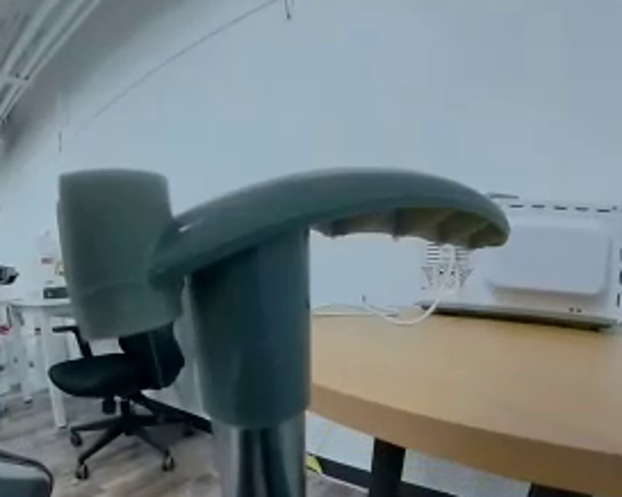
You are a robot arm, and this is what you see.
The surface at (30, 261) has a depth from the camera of 2.5 m.
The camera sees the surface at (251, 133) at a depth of 1.5 m.
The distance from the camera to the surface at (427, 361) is 0.3 m.
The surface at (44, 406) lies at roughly 1.7 m from the camera.
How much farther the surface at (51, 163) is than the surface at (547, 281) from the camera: 2.0 m.
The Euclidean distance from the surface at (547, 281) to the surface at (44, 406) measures 2.6 m.
